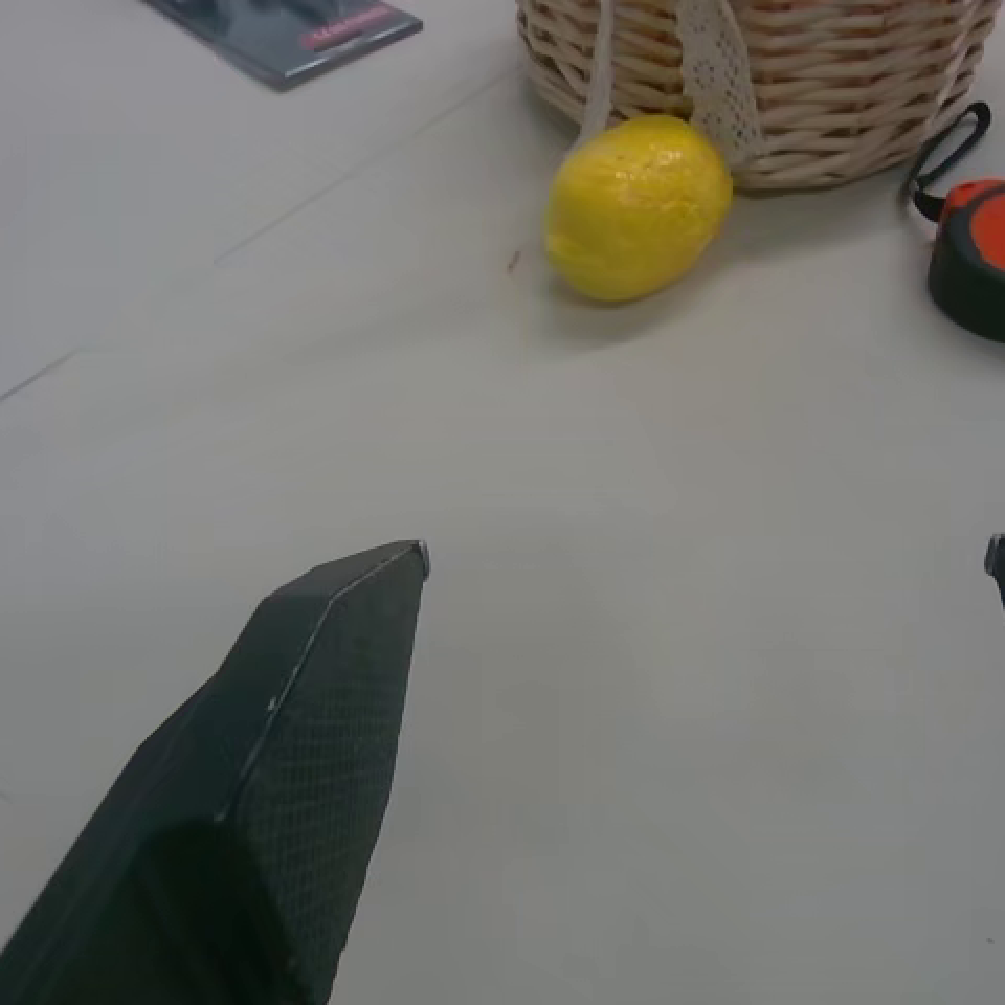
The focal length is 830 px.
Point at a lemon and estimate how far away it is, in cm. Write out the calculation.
Pixel: (637, 204)
Edge pixels: (562, 280), (704, 137)
Apparent size = sqrt((704 - 562)**2 + (280 - 137)**2) = 202 px
Actual size ~ 6.8 cm
Depth = focal length * actual size / apparent size = 830 * 6.8 / 202 = 27.9 cm
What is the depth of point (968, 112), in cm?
32.9
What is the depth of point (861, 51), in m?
0.271
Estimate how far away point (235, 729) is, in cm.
6.1
